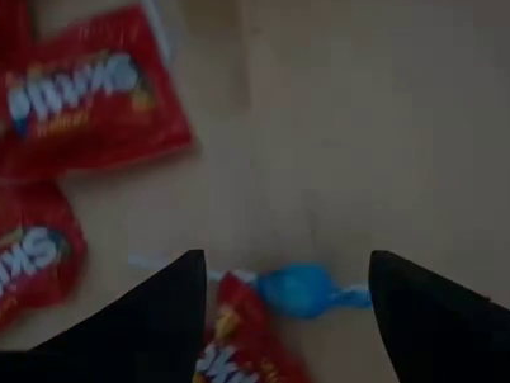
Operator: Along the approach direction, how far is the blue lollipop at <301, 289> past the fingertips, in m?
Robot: Something like 0.025m.
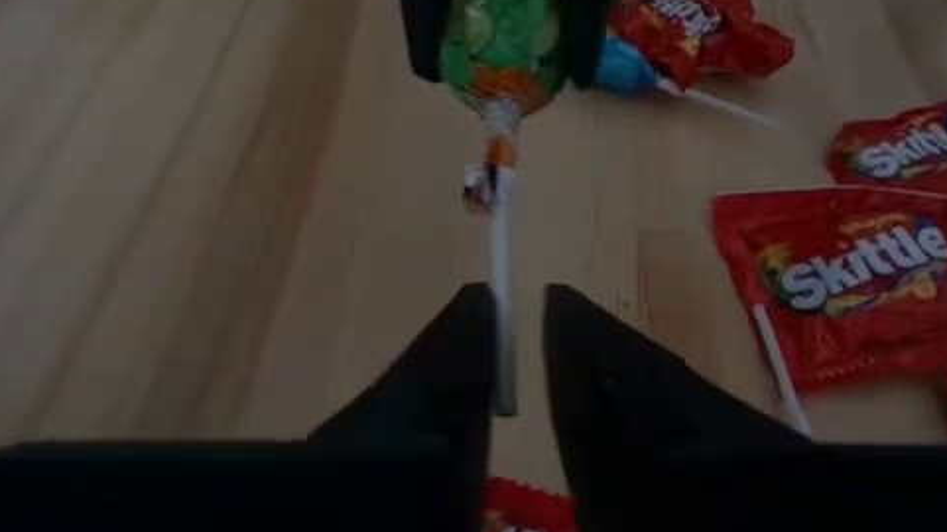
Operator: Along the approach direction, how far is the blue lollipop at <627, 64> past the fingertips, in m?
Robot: Something like 0.157m.
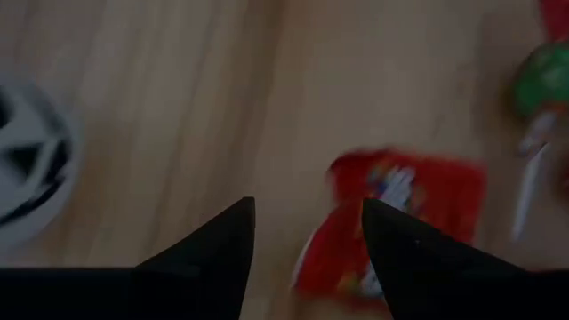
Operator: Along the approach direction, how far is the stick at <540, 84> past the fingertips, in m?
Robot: Something like 0.030m.
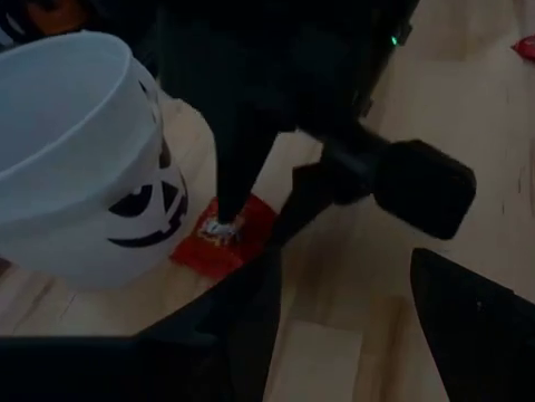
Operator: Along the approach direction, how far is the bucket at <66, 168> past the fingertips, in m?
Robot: Something like 0.065m.
